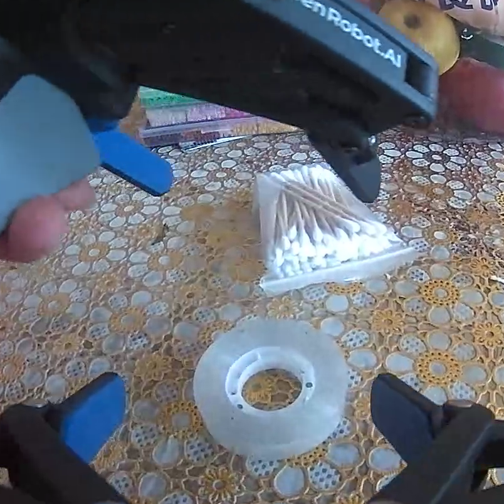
- teleop here, will the translucent tape roll at (293, 346) fit between the pads at 9 centimeters open?
= Yes
